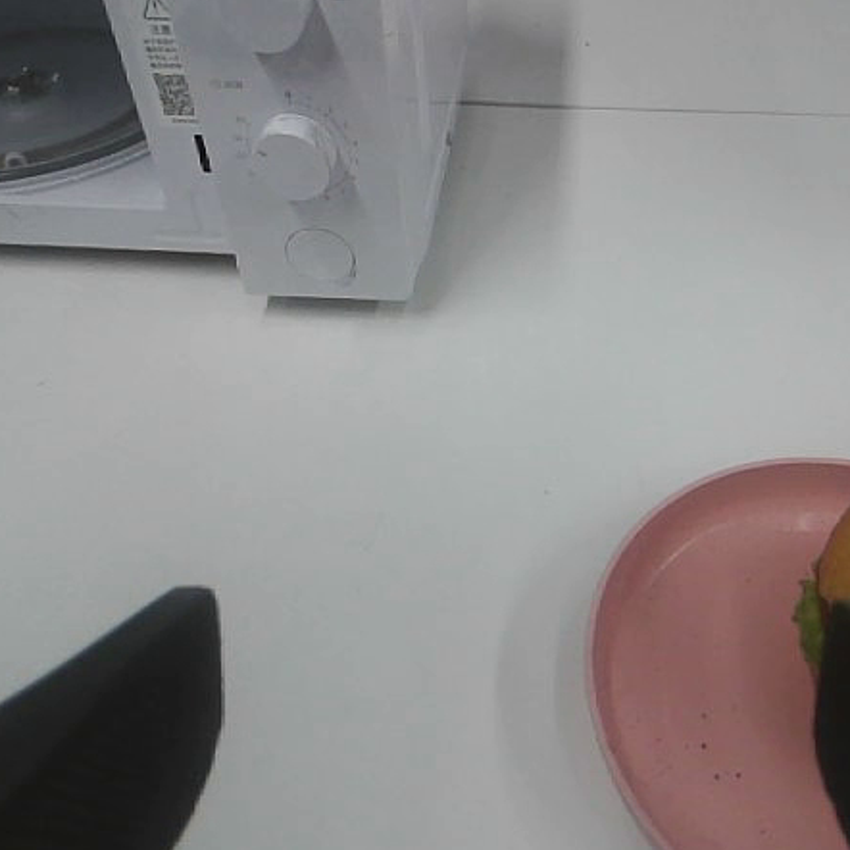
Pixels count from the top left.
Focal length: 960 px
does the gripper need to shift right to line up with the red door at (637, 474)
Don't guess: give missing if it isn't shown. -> missing
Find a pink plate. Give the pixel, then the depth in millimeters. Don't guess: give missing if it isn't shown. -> (693, 658), 381 mm
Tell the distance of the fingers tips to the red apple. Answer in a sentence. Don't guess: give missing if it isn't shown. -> missing
